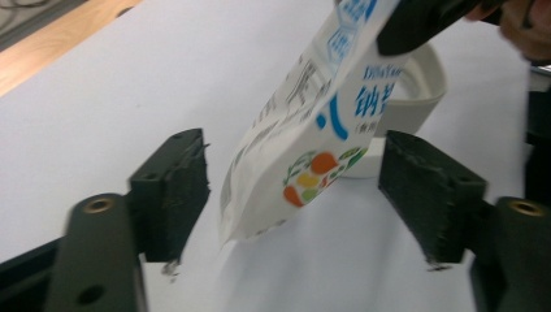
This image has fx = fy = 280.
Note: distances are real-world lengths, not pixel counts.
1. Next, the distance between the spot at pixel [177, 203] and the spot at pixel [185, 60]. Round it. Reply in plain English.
The actual distance between the spot at pixel [177, 203] and the spot at pixel [185, 60] is close to 29 centimeters.
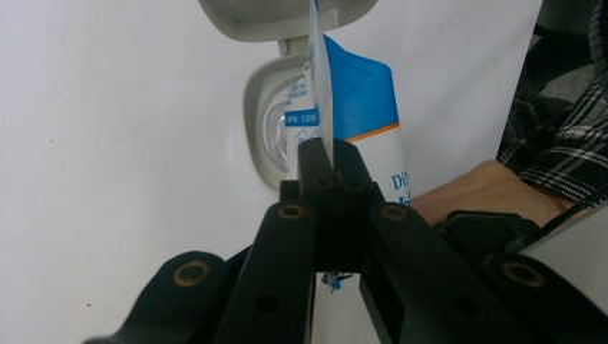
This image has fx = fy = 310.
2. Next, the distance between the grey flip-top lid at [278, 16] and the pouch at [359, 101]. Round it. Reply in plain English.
The actual distance between the grey flip-top lid at [278, 16] and the pouch at [359, 101] is close to 6 centimeters.
